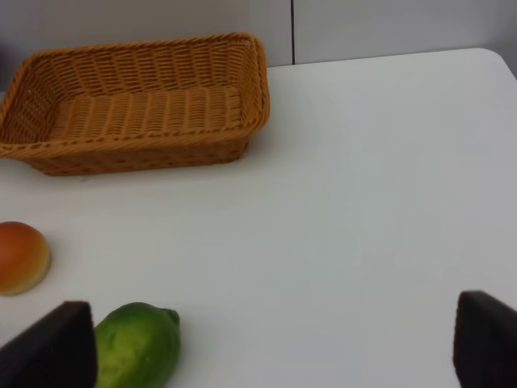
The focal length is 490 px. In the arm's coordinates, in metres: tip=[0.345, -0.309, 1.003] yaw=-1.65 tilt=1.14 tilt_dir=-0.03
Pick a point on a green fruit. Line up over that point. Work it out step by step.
Green fruit: at (137, 346)
Spot straight below the gripper: below the picture
Offset right in the picture ≈ -0.099 m
Offset up in the picture ≈ 0.096 m
Picture right, in the arm's axes = (cos(yaw), sin(yaw)) = (cos(-1.65), sin(-1.65)) = (-0.079, -0.997)
Picture up, in the arm's axes = (-sin(yaw), cos(yaw)) = (0.997, -0.079)
Move = offset right × picture right + offset up × picture up = -0.099 × (-0.079, -0.997) + 0.096 × (0.997, -0.079) = (0.104, 0.091) m
New position = tip + move = (0.345, -0.309) + (0.104, 0.091) = (0.449, -0.218) m
Distance to move = √(0.104² + 0.091²) = 0.138 m
Lined up before the move (within 0.02 m)? 0.138 ≥ 0.02, so no
